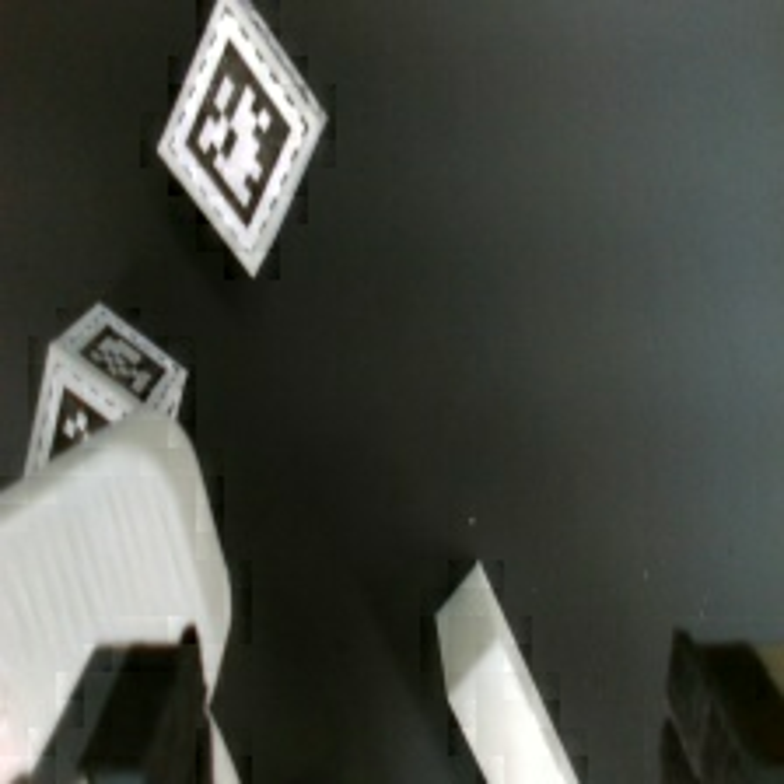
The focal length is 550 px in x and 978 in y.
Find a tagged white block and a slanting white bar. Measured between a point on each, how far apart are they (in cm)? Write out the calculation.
Tagged white block: pixel (243, 127), depth ≈ 14.8 cm
Slanting white bar: pixel (495, 705), depth ≈ 18.0 cm
Gap in the image plane ≈ 12.1 cm
Depth gap = 18.0 − 14.8 = 3.2 cm
Total distance = √(gap in the image plane² + depth gap²) = √(12.1² + 3.2²) = 12.5 cm
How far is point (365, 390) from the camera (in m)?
0.19
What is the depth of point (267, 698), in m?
0.21
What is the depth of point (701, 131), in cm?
18.6
